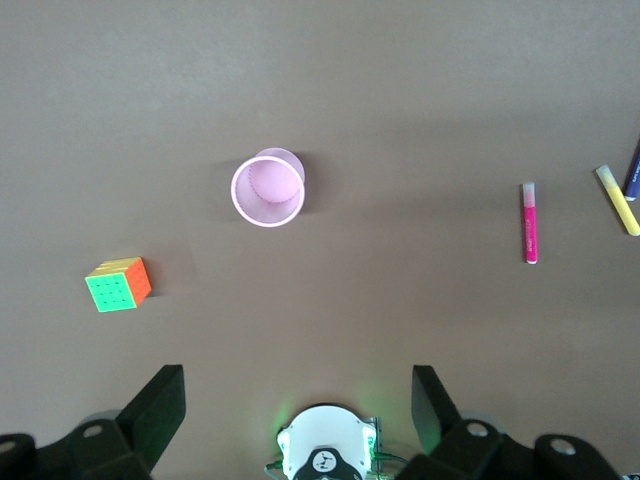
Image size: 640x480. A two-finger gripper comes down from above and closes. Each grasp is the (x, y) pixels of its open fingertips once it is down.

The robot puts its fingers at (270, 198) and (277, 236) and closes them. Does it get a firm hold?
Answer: Yes

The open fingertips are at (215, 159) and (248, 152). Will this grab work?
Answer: No

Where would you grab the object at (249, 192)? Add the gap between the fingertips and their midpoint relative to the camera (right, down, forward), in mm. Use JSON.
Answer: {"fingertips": [[283, 147], [301, 214]], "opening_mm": 90, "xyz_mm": [-39, -80, 500]}

